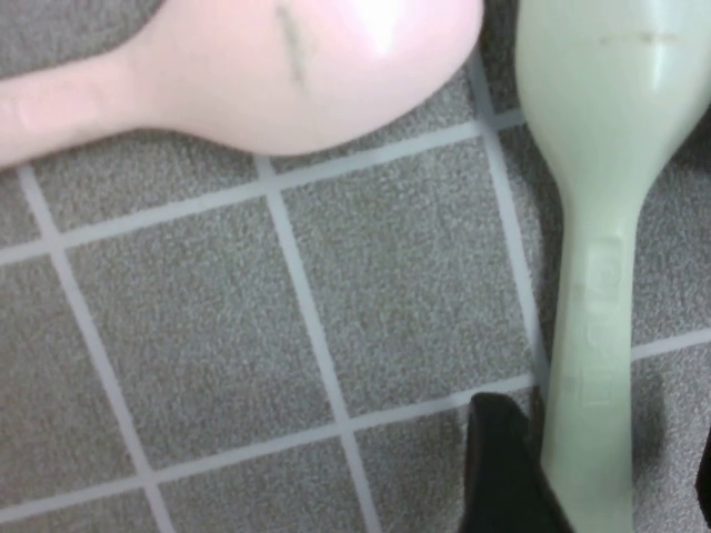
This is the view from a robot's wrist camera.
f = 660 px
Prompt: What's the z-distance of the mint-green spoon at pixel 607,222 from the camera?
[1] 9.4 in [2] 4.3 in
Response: 2

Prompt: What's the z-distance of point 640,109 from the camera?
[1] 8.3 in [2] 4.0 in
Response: 2

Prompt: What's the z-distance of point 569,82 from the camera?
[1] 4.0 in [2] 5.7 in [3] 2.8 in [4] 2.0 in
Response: 1

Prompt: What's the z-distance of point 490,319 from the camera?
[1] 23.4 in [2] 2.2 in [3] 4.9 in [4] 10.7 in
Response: 3

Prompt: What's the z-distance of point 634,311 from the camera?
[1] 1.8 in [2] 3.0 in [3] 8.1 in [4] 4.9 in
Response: 4

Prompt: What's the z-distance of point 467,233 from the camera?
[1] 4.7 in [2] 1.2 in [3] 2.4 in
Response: 1

